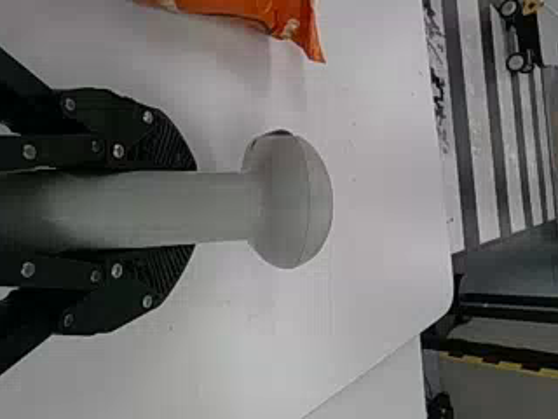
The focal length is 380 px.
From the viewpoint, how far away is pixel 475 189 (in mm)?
2772

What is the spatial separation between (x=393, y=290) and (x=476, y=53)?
3399 mm

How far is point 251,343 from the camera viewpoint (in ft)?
0.870

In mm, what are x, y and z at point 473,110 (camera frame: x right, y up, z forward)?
(1551, 789, 2884)

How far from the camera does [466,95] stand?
9.191ft

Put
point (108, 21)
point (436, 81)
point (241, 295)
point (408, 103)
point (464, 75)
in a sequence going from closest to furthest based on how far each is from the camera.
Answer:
1. point (108, 21)
2. point (241, 295)
3. point (408, 103)
4. point (436, 81)
5. point (464, 75)

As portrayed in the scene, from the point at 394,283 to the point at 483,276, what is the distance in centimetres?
282.4

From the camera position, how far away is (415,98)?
46.9cm

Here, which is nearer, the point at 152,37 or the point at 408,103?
the point at 152,37

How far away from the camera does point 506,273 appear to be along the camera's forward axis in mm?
3212

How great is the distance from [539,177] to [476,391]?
3.634m

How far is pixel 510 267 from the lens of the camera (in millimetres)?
3313

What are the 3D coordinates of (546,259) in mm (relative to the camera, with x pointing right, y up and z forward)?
(3361, -626, 4452)

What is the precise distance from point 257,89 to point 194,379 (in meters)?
0.203

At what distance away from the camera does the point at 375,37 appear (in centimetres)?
41.2

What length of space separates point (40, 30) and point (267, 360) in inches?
9.36

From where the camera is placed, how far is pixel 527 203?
12.969 ft

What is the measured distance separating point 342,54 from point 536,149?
518.9cm

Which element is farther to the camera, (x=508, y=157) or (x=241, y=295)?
(x=508, y=157)

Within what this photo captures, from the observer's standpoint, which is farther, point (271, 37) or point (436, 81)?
point (436, 81)

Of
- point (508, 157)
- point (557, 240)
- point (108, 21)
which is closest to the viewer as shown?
point (108, 21)

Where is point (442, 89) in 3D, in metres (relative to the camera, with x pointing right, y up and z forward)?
(1.105, 0.812, 2.470)

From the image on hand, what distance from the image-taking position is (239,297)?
10.27 inches
